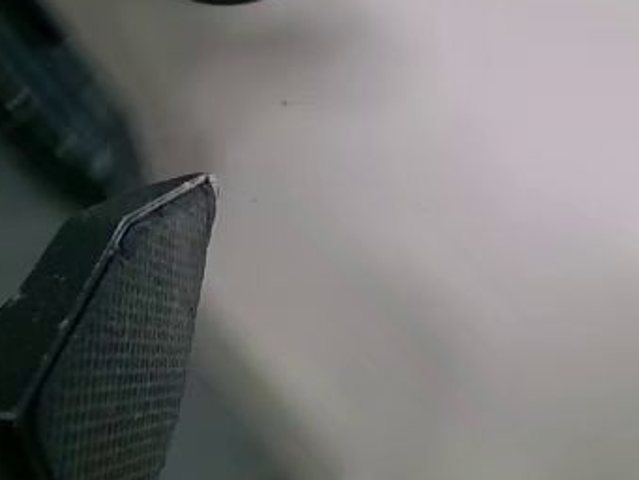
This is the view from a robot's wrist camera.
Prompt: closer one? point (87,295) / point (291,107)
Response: point (87,295)

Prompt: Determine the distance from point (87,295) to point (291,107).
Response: 206 mm

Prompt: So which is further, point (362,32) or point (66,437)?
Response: point (362,32)

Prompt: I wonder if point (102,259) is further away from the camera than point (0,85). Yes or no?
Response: no

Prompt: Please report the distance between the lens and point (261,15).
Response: 314 mm

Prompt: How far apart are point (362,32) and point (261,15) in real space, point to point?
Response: 45 mm

